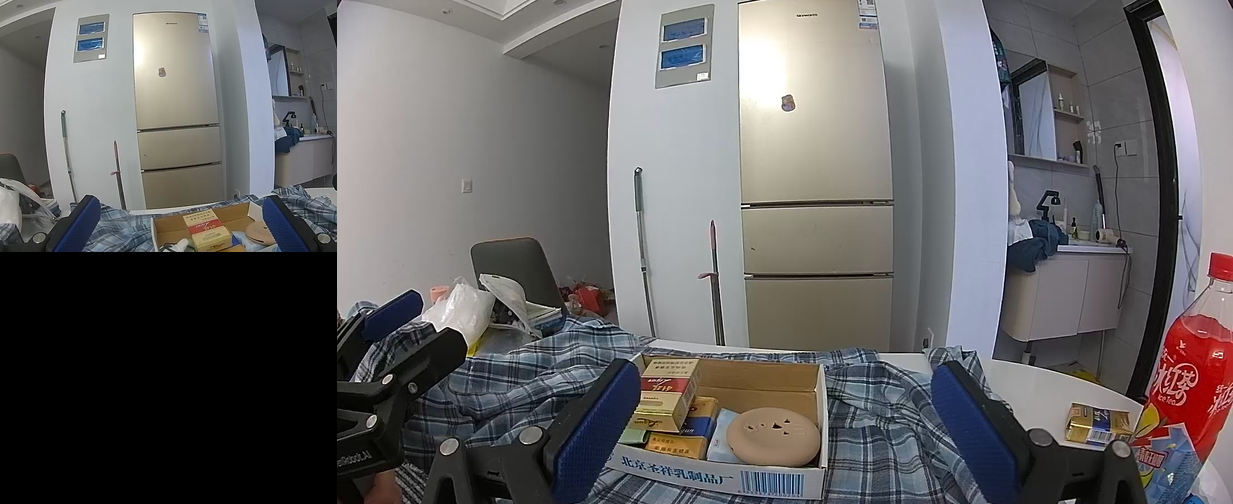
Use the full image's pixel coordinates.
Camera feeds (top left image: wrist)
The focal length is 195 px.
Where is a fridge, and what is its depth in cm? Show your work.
Position in the image: (176, 135)
Endpoints: (136, 112), (216, 105)
Size in pixels = √((216 − 136)² + (112 − 105)²) = 80 px
Actual size ≈ 51.2 cm
Depth = focal length × actual size ÷ size in pixels = 195 × 51.2 ÷ 80 = 124.8 cm
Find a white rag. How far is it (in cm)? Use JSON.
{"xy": [178, 247], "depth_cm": 26.4}
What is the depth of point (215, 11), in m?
1.650
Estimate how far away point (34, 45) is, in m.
2.089
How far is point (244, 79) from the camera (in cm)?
134.8
